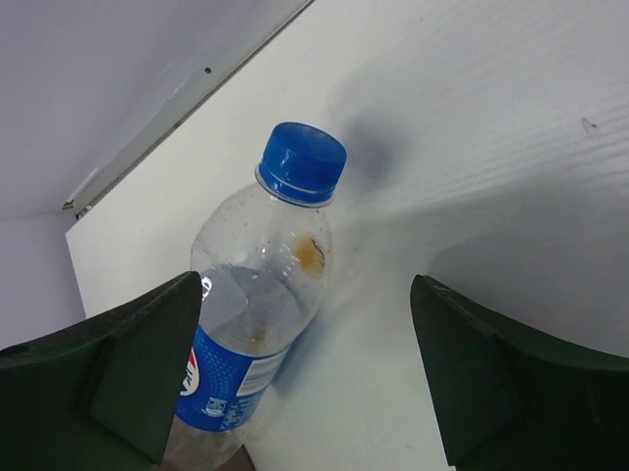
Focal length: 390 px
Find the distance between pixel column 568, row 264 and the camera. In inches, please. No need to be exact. 5
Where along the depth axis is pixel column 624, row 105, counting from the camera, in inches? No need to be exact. 4
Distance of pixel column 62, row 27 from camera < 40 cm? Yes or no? yes
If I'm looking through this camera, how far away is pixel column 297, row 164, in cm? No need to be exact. 13
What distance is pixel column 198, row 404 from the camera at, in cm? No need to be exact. 20
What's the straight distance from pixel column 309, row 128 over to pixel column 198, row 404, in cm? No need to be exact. 15
